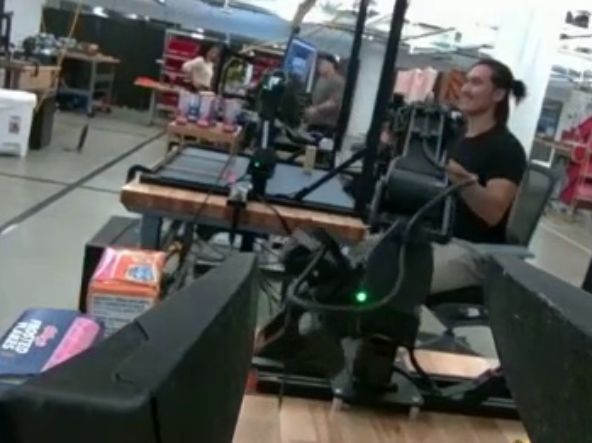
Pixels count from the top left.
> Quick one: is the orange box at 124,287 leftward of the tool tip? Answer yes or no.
Yes
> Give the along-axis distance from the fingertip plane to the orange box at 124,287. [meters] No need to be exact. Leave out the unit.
0.20
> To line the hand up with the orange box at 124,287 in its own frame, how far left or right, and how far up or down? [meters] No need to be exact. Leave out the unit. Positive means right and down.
[-0.14, 0.12]
